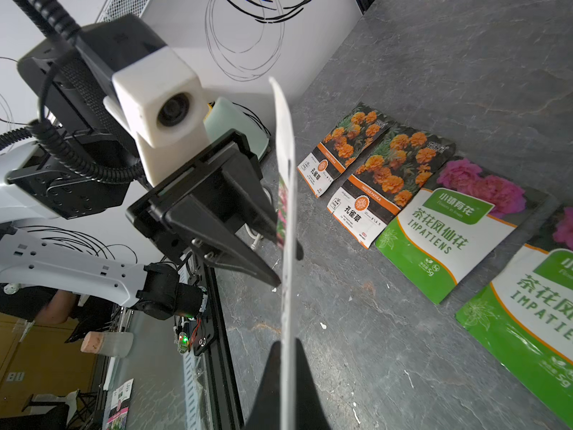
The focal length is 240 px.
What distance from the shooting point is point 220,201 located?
19.2cm

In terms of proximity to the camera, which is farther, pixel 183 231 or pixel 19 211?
pixel 19 211

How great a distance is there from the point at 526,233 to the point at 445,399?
0.171 metres

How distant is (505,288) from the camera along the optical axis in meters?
0.228

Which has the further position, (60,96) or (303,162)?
(303,162)

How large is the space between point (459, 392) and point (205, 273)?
50.8cm

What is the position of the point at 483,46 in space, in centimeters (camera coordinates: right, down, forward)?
(28.4, -22.7, 34.6)

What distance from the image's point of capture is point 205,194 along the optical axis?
17.5 centimetres

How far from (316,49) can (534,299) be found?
67.6cm

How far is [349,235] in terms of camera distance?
0.371m

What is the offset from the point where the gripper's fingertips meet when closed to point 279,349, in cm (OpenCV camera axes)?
(-0.3, -0.6, -1.0)

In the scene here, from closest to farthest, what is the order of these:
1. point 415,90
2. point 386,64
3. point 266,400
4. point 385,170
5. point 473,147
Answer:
point 266,400 < point 473,147 < point 385,170 < point 415,90 < point 386,64

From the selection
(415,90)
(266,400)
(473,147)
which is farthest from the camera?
(415,90)

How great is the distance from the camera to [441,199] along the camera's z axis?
29.7 cm

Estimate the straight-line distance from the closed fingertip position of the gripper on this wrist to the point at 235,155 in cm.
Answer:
12.7

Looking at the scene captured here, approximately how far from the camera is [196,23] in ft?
1.796

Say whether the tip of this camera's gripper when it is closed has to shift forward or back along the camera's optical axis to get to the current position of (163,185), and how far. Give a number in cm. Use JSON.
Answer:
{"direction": "forward", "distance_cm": 6.8}

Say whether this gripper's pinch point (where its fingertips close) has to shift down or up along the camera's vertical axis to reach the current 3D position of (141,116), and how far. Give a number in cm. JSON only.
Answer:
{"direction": "up", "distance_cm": 9.2}

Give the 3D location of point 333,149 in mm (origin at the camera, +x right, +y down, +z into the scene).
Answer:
(91, -118, 463)

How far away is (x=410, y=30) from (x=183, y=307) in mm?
685

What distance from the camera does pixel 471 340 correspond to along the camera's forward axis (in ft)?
0.768

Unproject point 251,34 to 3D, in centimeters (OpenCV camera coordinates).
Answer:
(-8.6, -41.7, 59.4)

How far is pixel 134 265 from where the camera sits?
1.478 feet

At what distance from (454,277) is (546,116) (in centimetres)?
19.4

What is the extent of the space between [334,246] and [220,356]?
0.964 feet

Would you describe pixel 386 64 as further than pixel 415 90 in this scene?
Yes

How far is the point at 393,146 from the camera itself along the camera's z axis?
0.379 metres
